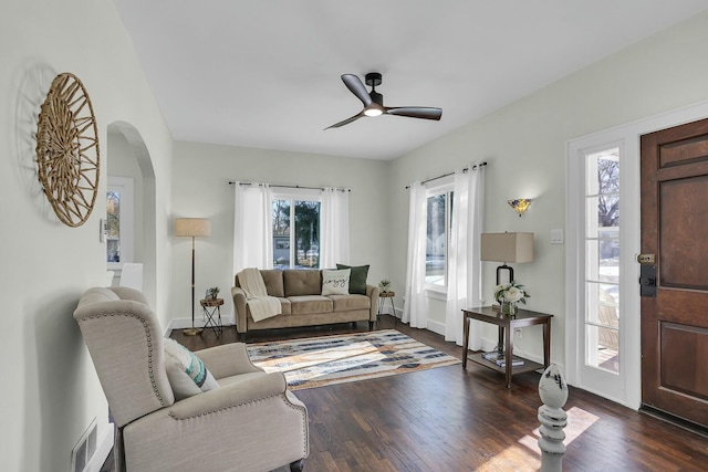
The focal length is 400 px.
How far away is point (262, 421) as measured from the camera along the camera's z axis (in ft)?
6.26

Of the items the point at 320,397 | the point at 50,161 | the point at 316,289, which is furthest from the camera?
the point at 316,289

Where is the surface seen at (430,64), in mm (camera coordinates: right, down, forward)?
(650, -1449, 3363)

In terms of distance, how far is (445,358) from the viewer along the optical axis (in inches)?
169

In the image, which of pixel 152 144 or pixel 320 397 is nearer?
pixel 320 397

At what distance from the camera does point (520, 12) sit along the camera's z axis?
8.61ft

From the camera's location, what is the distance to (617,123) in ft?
10.4

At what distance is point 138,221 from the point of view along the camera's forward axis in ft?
18.6

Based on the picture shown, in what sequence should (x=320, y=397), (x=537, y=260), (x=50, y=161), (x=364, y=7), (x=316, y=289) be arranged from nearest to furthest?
(x=50, y=161)
(x=364, y=7)
(x=320, y=397)
(x=537, y=260)
(x=316, y=289)

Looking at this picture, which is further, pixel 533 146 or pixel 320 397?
pixel 533 146

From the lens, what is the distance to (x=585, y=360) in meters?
3.43

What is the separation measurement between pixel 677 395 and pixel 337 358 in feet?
9.40

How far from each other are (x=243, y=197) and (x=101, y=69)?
3.84 m

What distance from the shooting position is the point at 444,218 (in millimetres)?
5688

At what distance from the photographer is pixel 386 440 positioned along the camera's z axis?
2.55 meters

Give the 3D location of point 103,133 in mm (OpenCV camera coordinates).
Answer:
(-1455, -597, 2311)

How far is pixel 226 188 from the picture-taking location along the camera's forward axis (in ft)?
20.0

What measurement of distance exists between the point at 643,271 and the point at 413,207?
11.2 feet

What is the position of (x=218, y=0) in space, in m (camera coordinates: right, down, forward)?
(-0.86, -1.49, 2.51)

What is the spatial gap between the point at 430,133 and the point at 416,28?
8.67ft

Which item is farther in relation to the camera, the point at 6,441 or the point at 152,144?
the point at 152,144

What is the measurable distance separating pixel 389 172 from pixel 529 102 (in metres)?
3.26

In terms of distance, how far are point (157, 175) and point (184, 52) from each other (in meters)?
1.65
